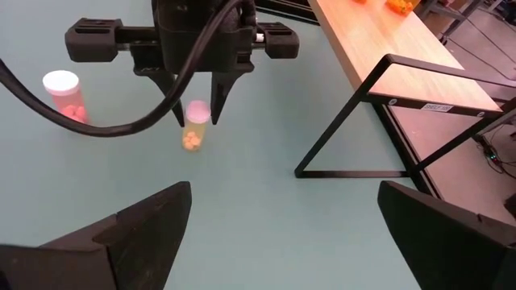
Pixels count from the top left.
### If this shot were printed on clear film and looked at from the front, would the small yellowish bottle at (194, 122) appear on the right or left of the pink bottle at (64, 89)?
right

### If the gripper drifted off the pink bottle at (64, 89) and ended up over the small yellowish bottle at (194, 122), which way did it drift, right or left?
right

